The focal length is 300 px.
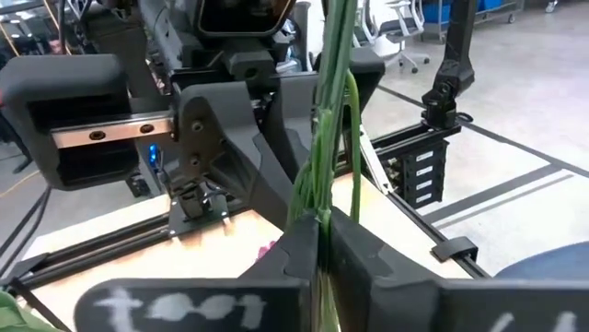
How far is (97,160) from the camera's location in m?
0.14

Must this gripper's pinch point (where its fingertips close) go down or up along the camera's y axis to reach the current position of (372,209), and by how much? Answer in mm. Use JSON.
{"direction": "down", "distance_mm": 59}

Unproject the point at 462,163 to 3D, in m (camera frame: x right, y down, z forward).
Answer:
(1.151, -0.036, 2.055)

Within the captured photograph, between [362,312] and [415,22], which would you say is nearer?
[362,312]

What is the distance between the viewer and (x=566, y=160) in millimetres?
1878

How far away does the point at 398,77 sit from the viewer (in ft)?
12.53

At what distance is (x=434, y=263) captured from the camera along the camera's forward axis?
1.445 feet

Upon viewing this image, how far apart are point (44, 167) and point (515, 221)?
1923 millimetres

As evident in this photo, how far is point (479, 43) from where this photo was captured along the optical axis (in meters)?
4.31

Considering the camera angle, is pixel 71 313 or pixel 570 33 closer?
pixel 71 313

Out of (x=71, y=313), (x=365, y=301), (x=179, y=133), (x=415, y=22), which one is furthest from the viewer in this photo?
(x=415, y=22)

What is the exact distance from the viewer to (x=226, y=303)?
0.04 meters

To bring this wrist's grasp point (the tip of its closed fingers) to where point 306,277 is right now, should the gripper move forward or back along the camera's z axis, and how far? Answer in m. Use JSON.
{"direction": "back", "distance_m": 0.051}

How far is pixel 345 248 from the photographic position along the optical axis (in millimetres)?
75

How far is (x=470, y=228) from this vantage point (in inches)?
61.96

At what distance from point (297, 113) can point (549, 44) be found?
5014 mm

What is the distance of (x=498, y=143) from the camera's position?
217.1cm

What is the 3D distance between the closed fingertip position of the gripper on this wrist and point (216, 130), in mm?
68

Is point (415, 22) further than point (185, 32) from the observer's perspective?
Yes

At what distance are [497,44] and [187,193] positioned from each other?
196.53 inches

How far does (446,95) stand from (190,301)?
2.477 feet

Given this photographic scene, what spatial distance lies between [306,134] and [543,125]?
2840 millimetres

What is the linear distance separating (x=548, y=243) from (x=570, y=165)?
0.75 m

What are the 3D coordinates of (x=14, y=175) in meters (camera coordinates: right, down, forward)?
(-3.216, 0.077, 3.364)

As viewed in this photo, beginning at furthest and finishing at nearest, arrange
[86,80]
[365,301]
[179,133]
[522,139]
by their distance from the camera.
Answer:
1. [522,139]
2. [179,133]
3. [86,80]
4. [365,301]

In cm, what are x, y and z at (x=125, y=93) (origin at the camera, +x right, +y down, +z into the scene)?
(-7.2, -3.2, 12.5)

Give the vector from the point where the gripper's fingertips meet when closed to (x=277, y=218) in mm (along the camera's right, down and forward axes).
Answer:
(-19, 4, 28)
